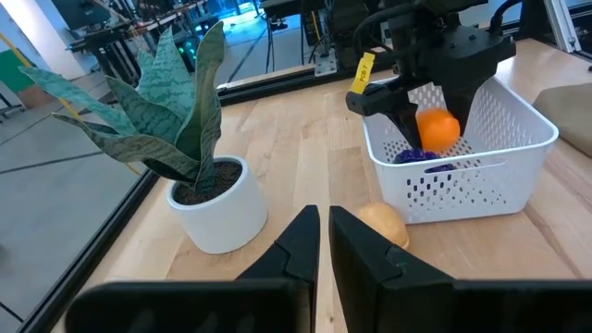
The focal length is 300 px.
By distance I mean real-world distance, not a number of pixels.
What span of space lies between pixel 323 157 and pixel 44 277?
79.28 inches

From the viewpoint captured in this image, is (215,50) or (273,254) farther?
(215,50)

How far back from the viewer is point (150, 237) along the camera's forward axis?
40.1 cm

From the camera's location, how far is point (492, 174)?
0.248 metres

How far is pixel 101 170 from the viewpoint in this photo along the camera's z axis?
2597 mm

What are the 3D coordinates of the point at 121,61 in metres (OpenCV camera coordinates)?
(-2.094, -1.280, 3.518)

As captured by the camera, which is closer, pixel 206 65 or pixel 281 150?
pixel 206 65

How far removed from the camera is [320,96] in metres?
0.623

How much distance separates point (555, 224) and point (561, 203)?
0.030m

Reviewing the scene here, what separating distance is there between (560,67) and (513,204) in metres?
0.357

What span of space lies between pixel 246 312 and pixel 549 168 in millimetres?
390

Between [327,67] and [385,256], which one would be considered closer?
[385,256]

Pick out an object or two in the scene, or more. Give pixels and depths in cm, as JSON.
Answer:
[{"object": "orange ball", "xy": [436, 129], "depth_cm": 34.1}]

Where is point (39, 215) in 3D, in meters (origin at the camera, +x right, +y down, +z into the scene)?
(-1.967, 0.353, 2.250)

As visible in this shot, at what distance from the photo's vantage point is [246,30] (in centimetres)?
429.4

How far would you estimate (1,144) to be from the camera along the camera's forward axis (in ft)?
12.912

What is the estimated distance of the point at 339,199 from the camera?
36.4cm

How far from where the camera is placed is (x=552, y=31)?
0.531 meters
